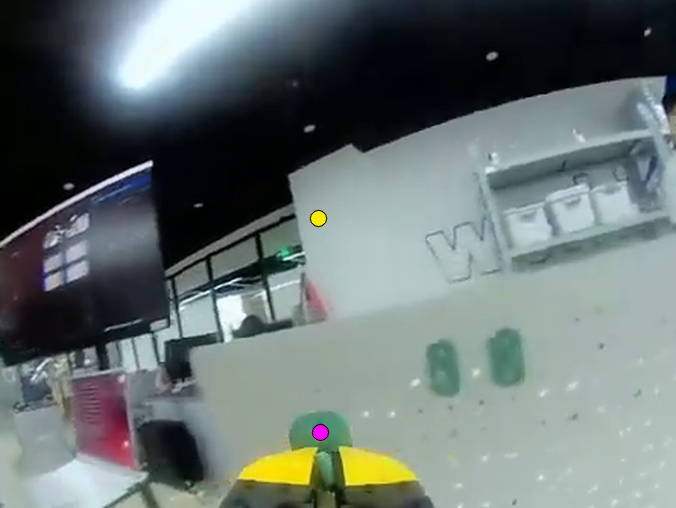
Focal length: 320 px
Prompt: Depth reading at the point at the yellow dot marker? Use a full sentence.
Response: The point at the yellow dot marker lies at roughly 3.09m from the camera.

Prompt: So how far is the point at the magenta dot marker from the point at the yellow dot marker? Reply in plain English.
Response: Straight-line distance, the point at the magenta dot marker to the point at the yellow dot marker: 3.01m.

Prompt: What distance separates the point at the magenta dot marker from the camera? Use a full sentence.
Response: The depth of the point at the magenta dot marker is 0.12m.

